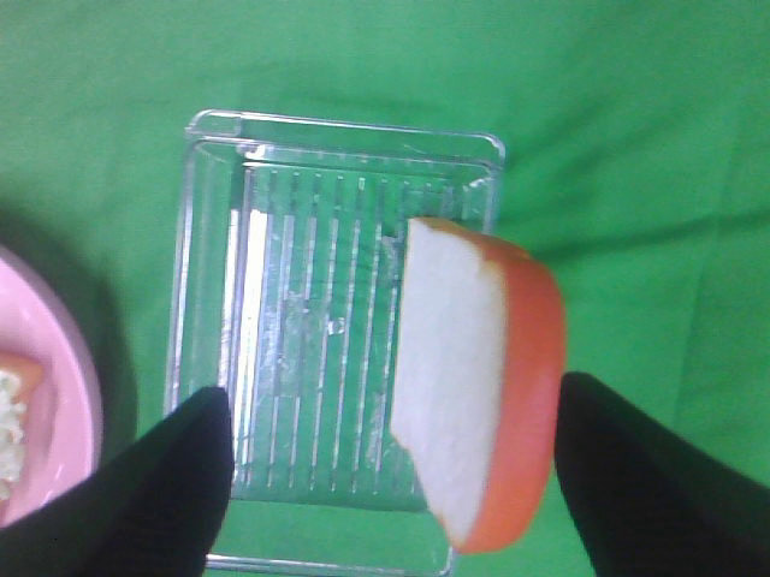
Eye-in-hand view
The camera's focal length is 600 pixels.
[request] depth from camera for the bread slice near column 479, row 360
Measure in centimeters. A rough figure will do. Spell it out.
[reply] eighteen centimetres
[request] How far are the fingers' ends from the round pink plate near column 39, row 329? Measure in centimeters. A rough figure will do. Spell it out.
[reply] twenty-five centimetres
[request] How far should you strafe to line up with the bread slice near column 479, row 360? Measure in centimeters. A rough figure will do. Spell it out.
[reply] right: three centimetres
